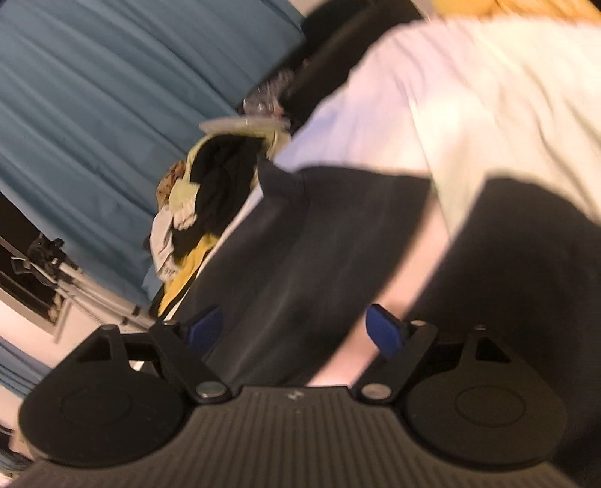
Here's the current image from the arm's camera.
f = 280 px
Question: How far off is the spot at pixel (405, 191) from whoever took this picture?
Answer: About 7.6 inches

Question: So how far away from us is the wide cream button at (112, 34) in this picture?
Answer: I can't find the wide cream button in this picture.

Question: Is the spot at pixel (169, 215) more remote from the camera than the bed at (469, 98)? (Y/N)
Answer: Y

